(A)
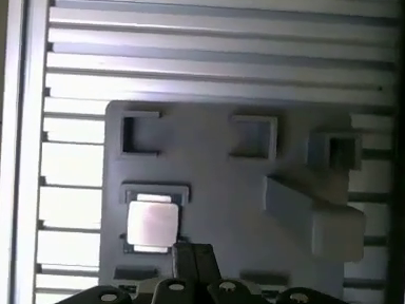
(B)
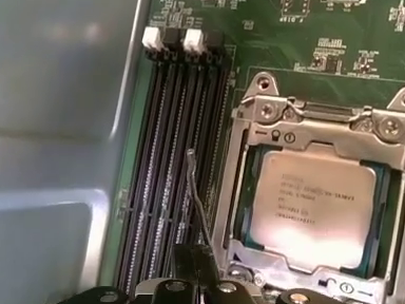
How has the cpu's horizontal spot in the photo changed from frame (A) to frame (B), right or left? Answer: right
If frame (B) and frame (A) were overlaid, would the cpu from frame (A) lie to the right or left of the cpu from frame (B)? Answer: left
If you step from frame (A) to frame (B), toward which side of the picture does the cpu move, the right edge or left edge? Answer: right edge
